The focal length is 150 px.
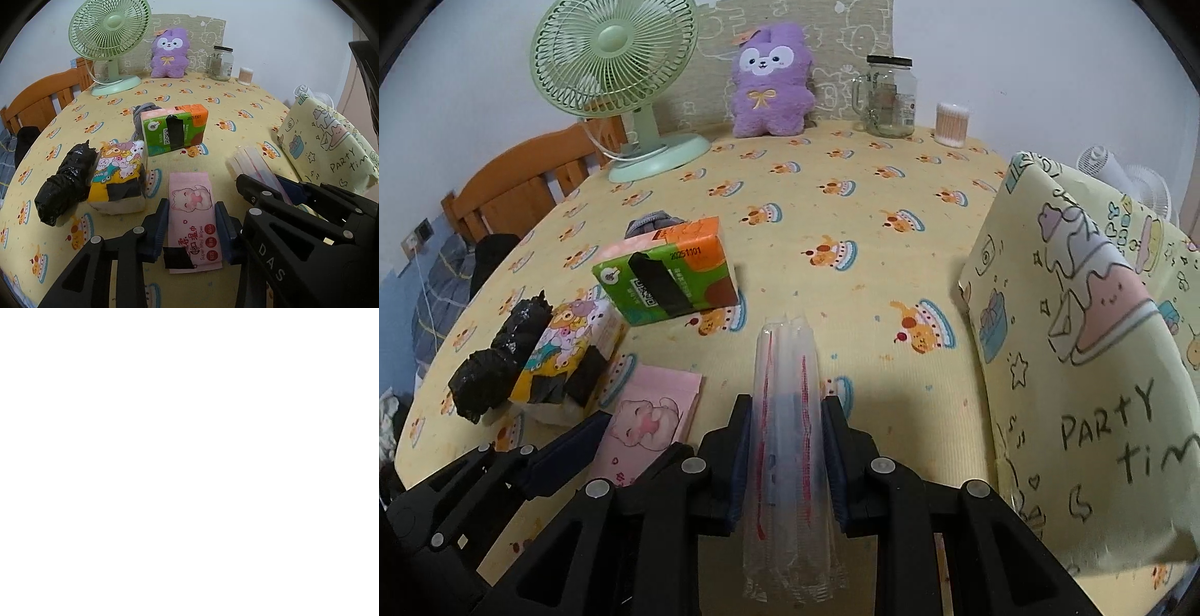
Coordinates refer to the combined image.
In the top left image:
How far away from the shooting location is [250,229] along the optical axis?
0.208 feet

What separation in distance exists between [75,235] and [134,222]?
0.211 ft

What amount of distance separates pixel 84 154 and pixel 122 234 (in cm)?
9.6

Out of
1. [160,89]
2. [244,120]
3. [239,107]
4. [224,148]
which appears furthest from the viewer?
[160,89]

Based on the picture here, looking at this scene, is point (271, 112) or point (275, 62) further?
point (275, 62)

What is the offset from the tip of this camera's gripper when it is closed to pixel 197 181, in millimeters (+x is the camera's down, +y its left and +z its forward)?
(-20, -6, 8)

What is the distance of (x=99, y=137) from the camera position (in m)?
0.19

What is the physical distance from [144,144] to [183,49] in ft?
1.50

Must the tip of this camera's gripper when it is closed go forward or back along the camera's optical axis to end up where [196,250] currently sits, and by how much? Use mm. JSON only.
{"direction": "back", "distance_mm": 36}

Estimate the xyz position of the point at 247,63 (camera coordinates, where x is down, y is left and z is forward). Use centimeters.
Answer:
(-47.3, -25.7, 51.7)

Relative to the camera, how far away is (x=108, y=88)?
0.33 meters

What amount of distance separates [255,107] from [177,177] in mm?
295

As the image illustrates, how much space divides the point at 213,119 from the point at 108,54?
0.31 m

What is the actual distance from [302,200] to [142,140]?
7.71 inches

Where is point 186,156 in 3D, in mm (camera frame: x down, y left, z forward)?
(-11, 5, 177)

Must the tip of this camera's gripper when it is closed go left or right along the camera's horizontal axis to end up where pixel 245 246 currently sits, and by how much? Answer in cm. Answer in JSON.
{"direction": "right", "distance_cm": 2.8}

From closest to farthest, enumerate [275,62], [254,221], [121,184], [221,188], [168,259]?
[254,221] < [168,259] < [121,184] < [221,188] < [275,62]

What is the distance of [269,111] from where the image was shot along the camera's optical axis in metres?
0.32

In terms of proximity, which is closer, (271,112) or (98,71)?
(271,112)

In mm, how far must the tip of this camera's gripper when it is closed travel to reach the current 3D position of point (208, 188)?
22

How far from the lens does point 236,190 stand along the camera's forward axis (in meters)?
0.15

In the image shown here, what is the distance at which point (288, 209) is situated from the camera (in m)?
0.07

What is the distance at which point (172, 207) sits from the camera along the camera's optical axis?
117mm

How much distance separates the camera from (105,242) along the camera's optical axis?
2.55 inches

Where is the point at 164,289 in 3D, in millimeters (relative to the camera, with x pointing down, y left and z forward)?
(91, 19, 77)

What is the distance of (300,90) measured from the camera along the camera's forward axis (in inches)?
19.63

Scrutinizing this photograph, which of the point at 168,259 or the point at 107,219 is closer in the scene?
the point at 168,259
